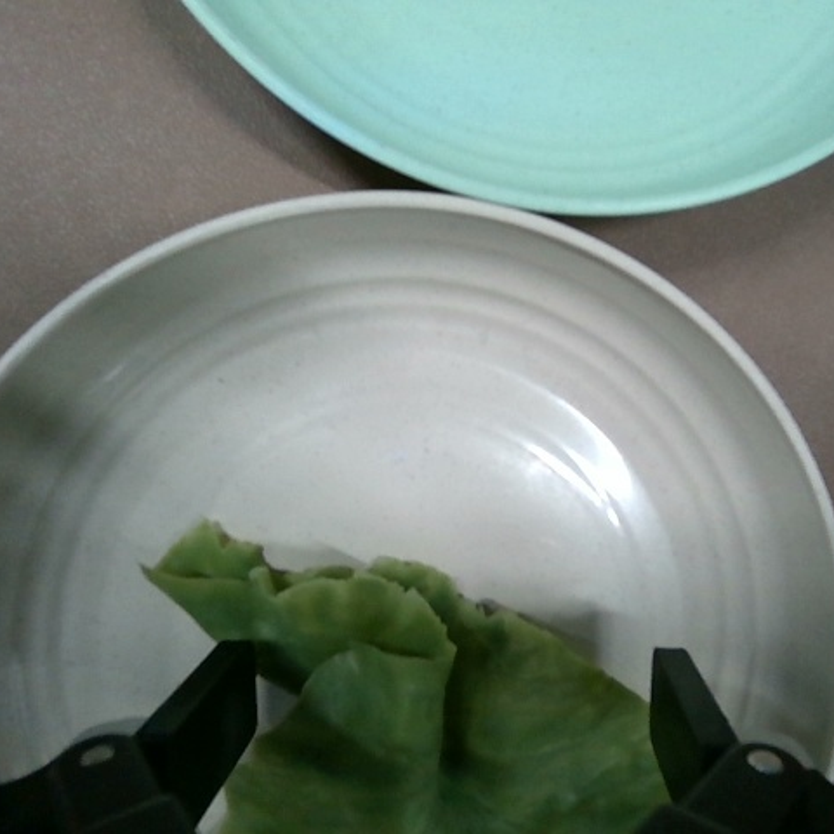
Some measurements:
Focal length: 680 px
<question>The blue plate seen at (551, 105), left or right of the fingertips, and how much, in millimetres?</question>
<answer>Estimate: 23 mm to the right.</answer>
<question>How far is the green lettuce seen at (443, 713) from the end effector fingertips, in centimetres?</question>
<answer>Approximately 2.1 cm.</answer>
